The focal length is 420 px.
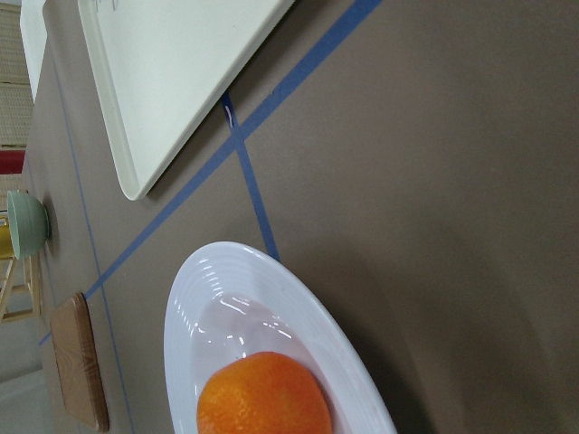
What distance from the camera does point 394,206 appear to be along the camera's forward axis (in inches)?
6.97

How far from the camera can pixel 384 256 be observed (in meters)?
0.18

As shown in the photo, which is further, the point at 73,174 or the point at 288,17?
the point at 73,174

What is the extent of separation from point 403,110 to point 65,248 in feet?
2.34

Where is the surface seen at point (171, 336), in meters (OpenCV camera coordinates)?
(-0.084, 0.086, 0.295)

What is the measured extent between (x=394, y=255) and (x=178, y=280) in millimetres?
151

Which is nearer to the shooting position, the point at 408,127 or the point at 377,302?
the point at 408,127

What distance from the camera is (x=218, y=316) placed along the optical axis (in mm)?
259

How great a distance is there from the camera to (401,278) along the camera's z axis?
0.18 m

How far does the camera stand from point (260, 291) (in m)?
0.21

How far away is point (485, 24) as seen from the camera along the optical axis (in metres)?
0.14

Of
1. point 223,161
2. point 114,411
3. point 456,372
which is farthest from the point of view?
point 114,411

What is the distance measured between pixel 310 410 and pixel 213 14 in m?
0.24

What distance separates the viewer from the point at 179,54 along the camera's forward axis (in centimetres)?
30.7

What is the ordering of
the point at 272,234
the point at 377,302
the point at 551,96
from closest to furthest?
1. the point at 551,96
2. the point at 377,302
3. the point at 272,234

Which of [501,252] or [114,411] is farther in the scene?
[114,411]

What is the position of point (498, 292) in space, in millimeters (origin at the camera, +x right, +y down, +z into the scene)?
(73, 27, 147)

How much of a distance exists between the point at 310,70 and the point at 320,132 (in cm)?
3.1

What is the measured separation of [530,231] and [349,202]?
0.262 feet

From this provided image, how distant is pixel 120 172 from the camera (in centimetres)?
40.9

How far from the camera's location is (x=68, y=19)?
0.53 meters

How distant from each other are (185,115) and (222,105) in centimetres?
5.1

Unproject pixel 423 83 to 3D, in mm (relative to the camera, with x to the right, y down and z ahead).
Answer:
(51, -50, 160)
